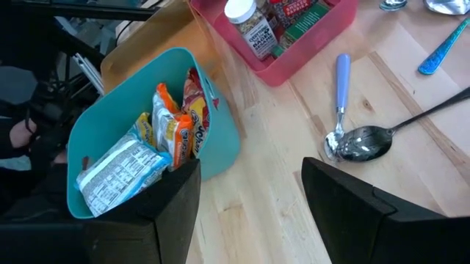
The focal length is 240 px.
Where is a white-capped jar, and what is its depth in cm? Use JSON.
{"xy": [244, 15], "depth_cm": 32.3}
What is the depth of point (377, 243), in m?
0.065
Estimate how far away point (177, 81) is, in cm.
40.3
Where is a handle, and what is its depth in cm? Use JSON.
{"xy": [343, 59], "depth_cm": 34.0}
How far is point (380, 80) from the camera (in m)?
0.318
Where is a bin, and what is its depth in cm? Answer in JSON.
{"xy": [105, 122], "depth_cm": 43.6}
